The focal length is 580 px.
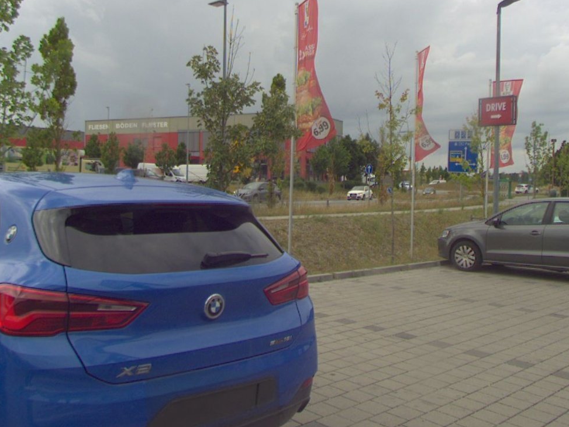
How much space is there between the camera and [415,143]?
22077 millimetres

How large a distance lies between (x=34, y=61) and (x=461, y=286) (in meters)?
7.74

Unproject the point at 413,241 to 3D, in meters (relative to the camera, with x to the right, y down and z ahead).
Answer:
(4.88, 1.00, 22.33)

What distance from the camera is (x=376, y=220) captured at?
24.0m

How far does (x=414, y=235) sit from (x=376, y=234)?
1.45 meters

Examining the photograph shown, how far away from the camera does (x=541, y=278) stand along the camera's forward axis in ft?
33.9

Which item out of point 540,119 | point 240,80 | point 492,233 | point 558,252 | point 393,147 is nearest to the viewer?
point 558,252

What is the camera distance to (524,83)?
26891 mm

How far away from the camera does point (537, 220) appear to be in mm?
10639

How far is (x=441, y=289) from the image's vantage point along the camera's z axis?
29.2 feet

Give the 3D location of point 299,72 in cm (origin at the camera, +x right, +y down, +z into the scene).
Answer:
(40, -379, 1607)

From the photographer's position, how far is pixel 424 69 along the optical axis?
817 inches

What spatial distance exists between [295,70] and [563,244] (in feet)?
28.2

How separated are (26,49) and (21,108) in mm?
1100

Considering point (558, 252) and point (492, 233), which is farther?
point (492, 233)

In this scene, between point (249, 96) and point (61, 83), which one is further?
point (61, 83)

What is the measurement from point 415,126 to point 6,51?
619 inches

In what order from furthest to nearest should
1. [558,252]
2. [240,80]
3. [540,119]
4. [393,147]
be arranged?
[540,119] → [393,147] → [240,80] → [558,252]

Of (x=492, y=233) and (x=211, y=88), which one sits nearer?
(x=492, y=233)

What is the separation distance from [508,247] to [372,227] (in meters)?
12.7

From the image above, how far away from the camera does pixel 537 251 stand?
1057 cm

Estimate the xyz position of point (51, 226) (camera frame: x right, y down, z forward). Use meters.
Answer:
(-0.97, 0.05, 2.37)

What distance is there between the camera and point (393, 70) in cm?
1909
